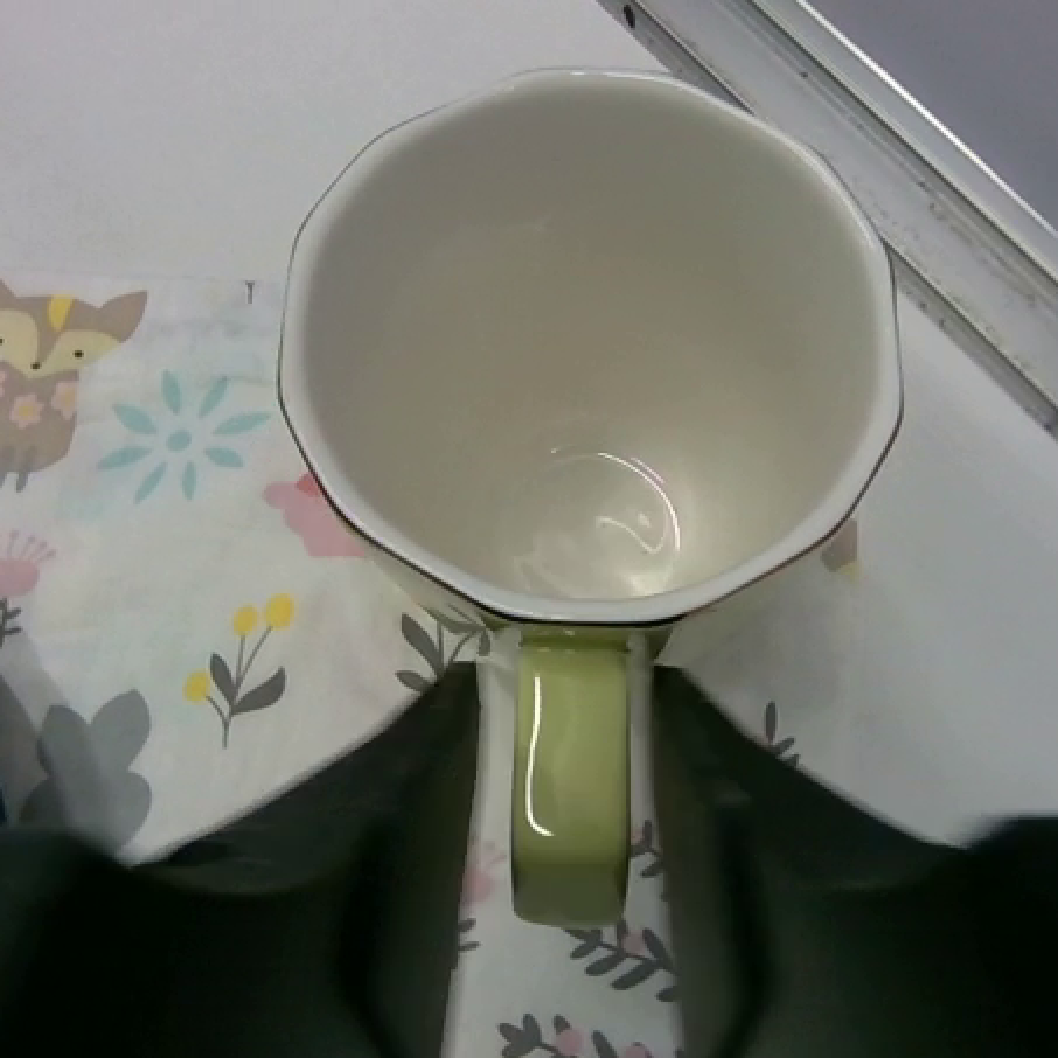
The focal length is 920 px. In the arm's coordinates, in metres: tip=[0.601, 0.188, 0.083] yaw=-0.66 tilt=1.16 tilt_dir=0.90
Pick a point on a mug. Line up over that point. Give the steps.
Mug: at (592, 344)
Going straight down, the gripper lands at: (562, 681)
Error right in the image ≈ 0.005 m
Error up in the image ≈ 0.058 m
Image right, in the arm's axes = (cos(yaw), sin(yaw)) = (cos(-0.66), sin(-0.66)) = (0.790, -0.613)
Image up, in the arm's axes = (-sin(yaw), cos(yaw)) = (0.613, 0.790)
Move = error right * image right + error up * image up = 0.005 * (0.790, -0.613) + 0.058 * (0.613, 0.790) = (0.040, 0.043) m
Goal = tip + move = (0.601, 0.188) + (0.040, 0.043) = (0.641, 0.231) m
Length of the move = sqrt(0.040^2 + 0.043^2) = 0.059 m
Already lined up (within 0.02 m)? 0.059 >= 0.02, so no
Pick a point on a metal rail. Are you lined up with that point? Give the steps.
Metal rail: at (1038, 297)
Going straight down, the gripper lands at: (562, 681)
Error right in the image ≈ 0.131 m
Error up in the image ≈ 0.115 m
Image right, in the arm's axes = (cos(yaw), sin(yaw)) = (cos(-0.66), sin(-0.66)) = (0.790, -0.613)
Image up, in the arm's axes = (-sin(yaw), cos(yaw)) = (0.613, 0.790)
Move = error right * image right + error up * image up = 0.131 * (0.790, -0.613) + 0.115 * (0.613, 0.790) = (0.174, 0.011) m
Goal = tip + move = (0.601, 0.188) + (0.174, 0.011) = (0.775, 0.199) m
Length of the move = sqrt(0.174^2 + 0.011^2) = 0.174 m
Lined up (within 0.02 m)? 0.174 >= 0.02, so no
